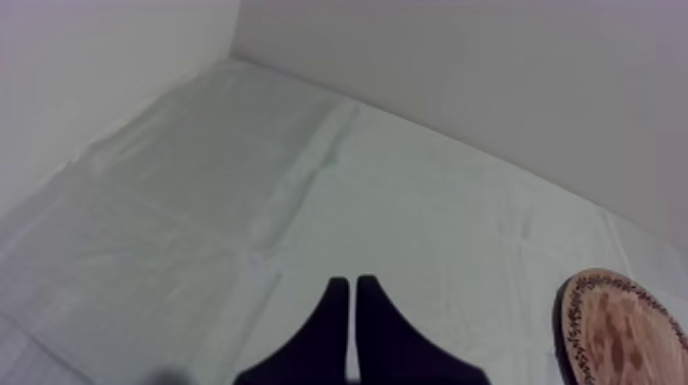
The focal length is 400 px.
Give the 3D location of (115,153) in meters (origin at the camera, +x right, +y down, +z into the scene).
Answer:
(-0.270, -0.051, 0.411)

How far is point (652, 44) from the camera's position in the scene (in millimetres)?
474

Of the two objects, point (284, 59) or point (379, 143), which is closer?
point (379, 143)

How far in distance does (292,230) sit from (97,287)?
19.5 cm

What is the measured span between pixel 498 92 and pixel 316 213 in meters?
0.376

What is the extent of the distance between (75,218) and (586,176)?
29.46 inches

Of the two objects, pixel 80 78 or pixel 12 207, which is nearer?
pixel 12 207

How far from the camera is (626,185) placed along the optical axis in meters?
0.587

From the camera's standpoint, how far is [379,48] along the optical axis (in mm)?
609

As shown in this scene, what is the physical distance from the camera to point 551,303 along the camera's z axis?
0.390 metres

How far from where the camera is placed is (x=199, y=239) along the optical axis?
13.78 inches

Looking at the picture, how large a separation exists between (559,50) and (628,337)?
1.427 feet

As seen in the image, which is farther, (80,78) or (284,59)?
(284,59)

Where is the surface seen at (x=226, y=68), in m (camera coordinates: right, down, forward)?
(-0.203, -0.222, 0.642)

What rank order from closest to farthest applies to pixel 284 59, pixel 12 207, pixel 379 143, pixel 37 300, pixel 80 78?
1. pixel 37 300
2. pixel 12 207
3. pixel 80 78
4. pixel 379 143
5. pixel 284 59

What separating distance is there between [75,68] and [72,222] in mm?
177

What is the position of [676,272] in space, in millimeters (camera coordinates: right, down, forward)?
(602, 140, 519)

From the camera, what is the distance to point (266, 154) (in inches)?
18.86

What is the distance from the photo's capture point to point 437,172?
0.545 m

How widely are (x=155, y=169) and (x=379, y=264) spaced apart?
0.266 meters

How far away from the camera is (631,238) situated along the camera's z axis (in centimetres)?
55.6

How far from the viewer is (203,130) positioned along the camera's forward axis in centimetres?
48.6

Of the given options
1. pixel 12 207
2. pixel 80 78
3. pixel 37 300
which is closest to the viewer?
pixel 37 300
